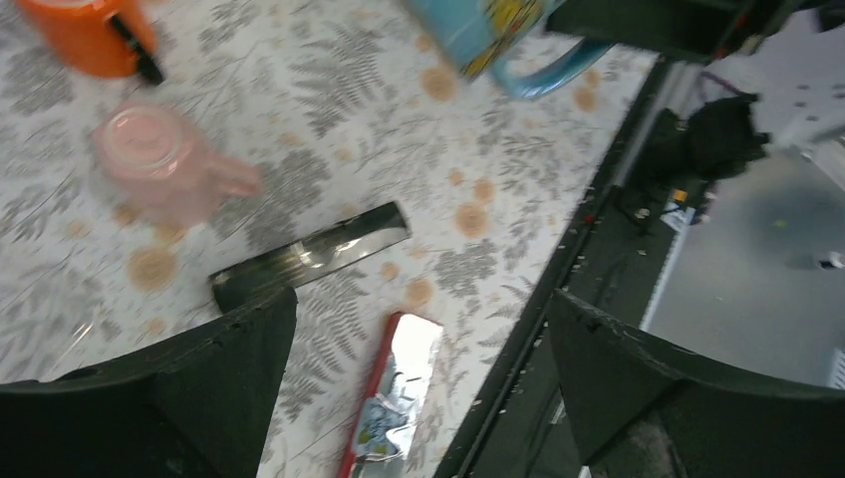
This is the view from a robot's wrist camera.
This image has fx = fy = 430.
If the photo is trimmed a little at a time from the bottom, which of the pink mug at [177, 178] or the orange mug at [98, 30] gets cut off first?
the pink mug
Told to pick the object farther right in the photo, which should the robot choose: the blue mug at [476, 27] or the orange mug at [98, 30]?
the blue mug
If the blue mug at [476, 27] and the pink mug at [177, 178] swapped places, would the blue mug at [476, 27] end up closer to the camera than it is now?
no
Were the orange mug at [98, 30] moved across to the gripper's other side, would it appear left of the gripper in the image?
no
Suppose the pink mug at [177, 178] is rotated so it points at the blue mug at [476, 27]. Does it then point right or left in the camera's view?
right
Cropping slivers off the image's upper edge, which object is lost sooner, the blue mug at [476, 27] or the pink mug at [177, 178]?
the blue mug
